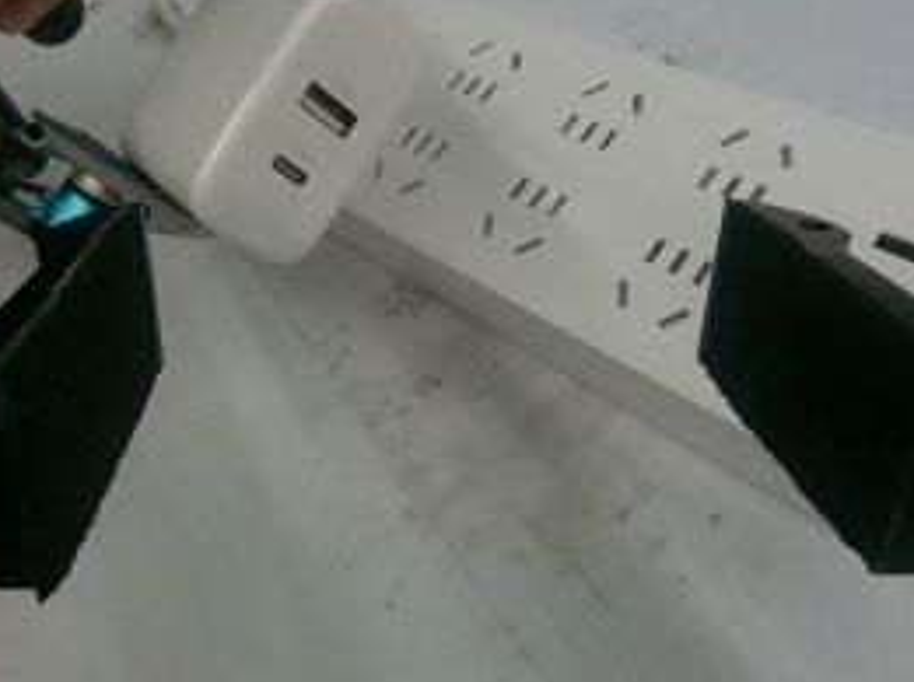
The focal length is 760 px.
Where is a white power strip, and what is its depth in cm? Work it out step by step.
Pixel: (565, 159)
Edge pixels: (643, 413), (746, 93)
Apparent size = √((746 − 643)² + (413 − 93)²) = 336 px
True size ≈ 9.1 cm
Depth = focal length × true size ÷ apparent size = 760 × 9.1 ÷ 336 = 20.6 cm
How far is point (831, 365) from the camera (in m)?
0.09
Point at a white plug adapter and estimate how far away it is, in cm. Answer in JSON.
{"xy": [281, 89], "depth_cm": 13.4}
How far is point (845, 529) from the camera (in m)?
0.09
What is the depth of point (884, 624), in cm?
16.3
